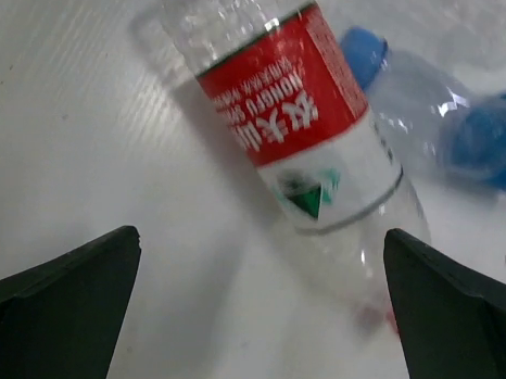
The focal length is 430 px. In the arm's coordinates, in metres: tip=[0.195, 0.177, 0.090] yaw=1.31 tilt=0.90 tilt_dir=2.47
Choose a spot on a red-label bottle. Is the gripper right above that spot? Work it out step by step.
Red-label bottle: at (282, 121)
Where the gripper would land: (196, 209)
Error right in the picture: about 0.021 m
Error up in the picture: about 0.043 m
Picture right, in the arm's axes = (cos(yaw), sin(yaw)) = (cos(1.31), sin(1.31)) = (0.258, 0.966)
Picture up, in the arm's axes = (-sin(yaw), cos(yaw)) = (-0.966, 0.258)
Move = error right * picture right + error up * picture up = 0.021 * (0.258, 0.966) + 0.043 * (-0.966, 0.258) = (-0.036, 0.031) m
Target = tip + move = (0.195, 0.177) + (-0.036, 0.031) = (0.159, 0.208) m
Length of the move = sqrt((-0.036)^2 + 0.031^2) = 0.048 m
Lined up (within 0.02 m)? 0.048 >= 0.02, so no
